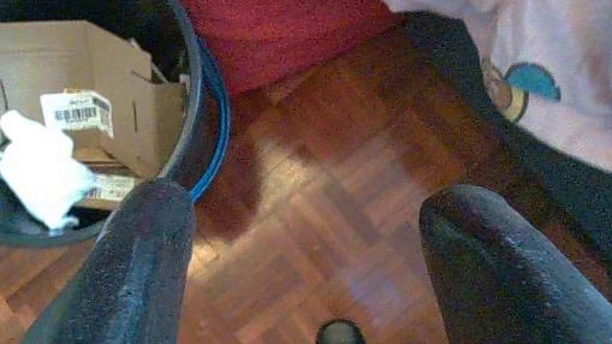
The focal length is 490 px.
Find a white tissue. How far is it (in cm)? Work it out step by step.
Location: (48, 182)
Edge pixels: (13, 191), (64, 134)
Apparent size = sqrt((64 - 13)^2 + (191 - 134)^2) = 76 px
Real size: about 8.4 cm
Depth = focal length * real size / apparent size = 490 * 8.4 / 76 = 54.2 cm
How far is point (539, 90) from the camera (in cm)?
42.2
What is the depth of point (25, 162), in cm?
53.6
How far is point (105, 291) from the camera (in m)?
0.064
